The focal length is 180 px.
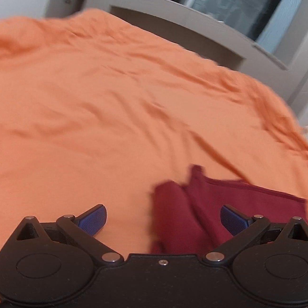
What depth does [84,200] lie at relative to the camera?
0.182m

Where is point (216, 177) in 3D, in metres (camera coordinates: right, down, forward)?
(0.115, 0.043, 0.310)

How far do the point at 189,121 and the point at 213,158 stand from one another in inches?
4.21

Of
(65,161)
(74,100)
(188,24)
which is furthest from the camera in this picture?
(188,24)

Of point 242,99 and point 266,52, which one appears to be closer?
point 242,99

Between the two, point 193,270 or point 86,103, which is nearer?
point 193,270

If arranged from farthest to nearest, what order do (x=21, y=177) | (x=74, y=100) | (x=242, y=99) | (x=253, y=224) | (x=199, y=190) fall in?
(x=242, y=99), (x=74, y=100), (x=199, y=190), (x=21, y=177), (x=253, y=224)

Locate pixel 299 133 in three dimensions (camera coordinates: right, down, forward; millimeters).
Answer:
(740, -119, 679)

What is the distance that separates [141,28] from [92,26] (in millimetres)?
955

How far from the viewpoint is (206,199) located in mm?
234

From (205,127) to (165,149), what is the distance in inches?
5.86

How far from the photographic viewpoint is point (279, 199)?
0.976ft

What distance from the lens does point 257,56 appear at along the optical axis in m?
1.298

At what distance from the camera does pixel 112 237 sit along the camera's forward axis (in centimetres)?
16.1

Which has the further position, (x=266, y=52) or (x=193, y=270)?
(x=266, y=52)

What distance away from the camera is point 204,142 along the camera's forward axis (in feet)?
1.166

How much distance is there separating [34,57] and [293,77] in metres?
2.129

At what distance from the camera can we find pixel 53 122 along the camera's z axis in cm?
24.5

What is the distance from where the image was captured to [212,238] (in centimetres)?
17.6

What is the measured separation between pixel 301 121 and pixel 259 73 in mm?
815

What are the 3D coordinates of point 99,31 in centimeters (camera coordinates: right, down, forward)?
(-29.4, -64.6, 74.1)

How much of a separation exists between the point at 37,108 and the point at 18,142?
0.084 m

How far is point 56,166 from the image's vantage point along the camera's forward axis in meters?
0.199
